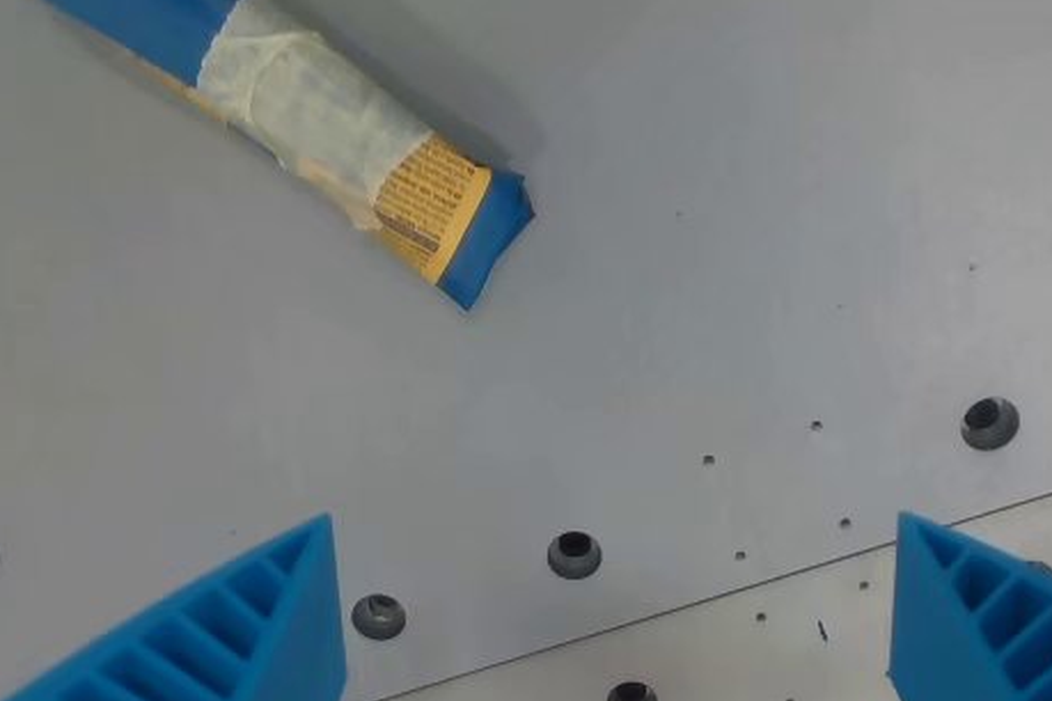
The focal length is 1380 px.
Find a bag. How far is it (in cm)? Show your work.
Position in the image: (305, 113)
Opposite edges: (250, 139), (322, 38)
Apparent size = sqrt((322 - 250)^2 + (139 - 38)^2) = 124 px
Physical size ≈ 3.3 cm
Distance from the camera = focal length * physical size / apparent size = 1380 * 3.3 / 124 = 36.7 cm
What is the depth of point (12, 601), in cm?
46.5
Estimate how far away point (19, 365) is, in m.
0.430
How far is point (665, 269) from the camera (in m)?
0.420
